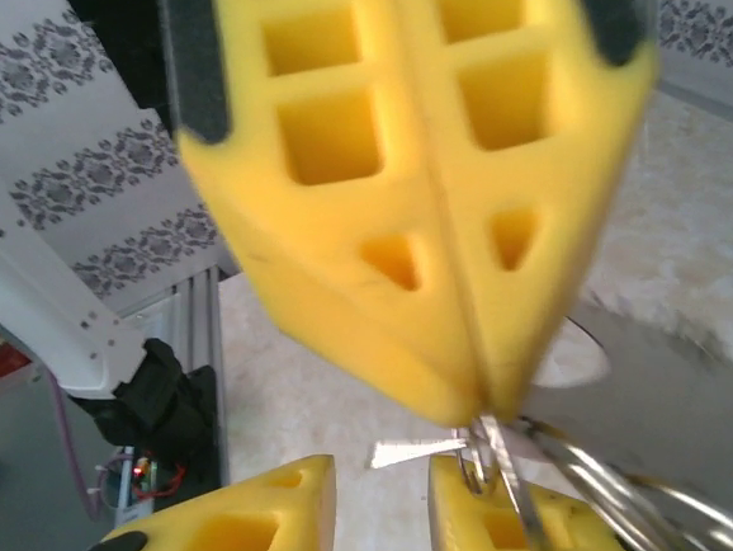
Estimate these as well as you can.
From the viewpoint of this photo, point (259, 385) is 57.4 cm away.
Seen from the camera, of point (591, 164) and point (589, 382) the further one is point (589, 382).
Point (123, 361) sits 43.1 cm from the camera.
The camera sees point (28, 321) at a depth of 36.9 cm.
